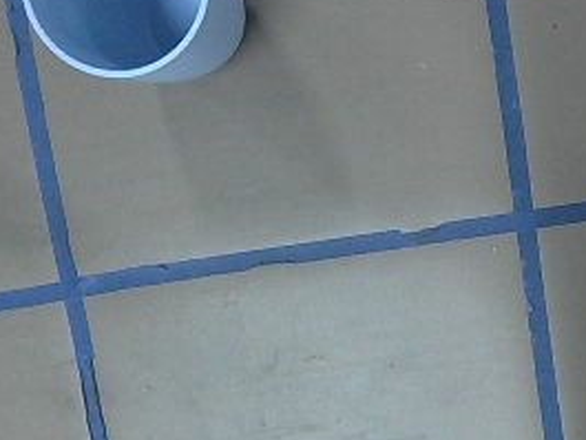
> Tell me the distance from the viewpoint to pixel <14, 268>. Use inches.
Looks like 22 in.
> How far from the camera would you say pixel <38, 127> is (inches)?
Around 22 in.
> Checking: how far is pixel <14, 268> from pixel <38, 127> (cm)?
Roughly 7 cm in a straight line.
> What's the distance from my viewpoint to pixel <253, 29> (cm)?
The camera is 53 cm from pixel <253, 29>.
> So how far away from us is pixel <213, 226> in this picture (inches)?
Depth: 21 in.
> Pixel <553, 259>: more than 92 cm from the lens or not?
no
